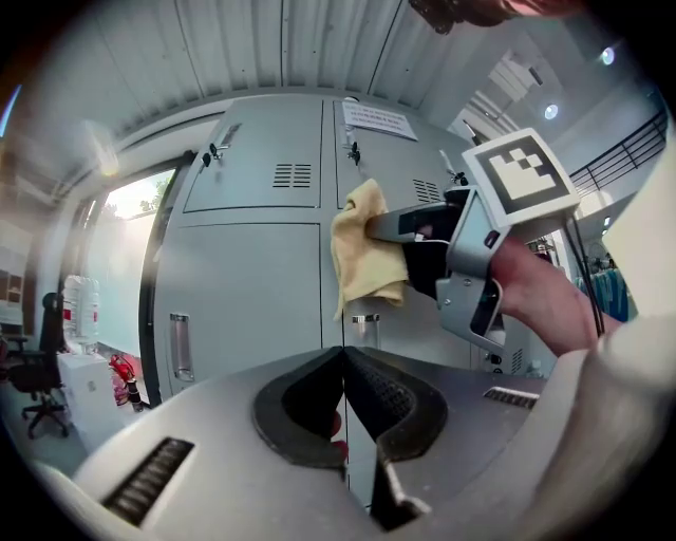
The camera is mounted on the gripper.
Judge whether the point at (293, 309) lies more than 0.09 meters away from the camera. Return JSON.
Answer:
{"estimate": true}
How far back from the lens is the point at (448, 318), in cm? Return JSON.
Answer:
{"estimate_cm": 10.9}
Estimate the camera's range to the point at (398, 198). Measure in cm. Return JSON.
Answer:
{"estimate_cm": 29.0}
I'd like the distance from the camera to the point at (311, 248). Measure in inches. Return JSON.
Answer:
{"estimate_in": 9.4}
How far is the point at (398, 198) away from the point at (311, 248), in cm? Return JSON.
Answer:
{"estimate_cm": 20.2}
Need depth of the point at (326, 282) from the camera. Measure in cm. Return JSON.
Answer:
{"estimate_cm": 23.1}
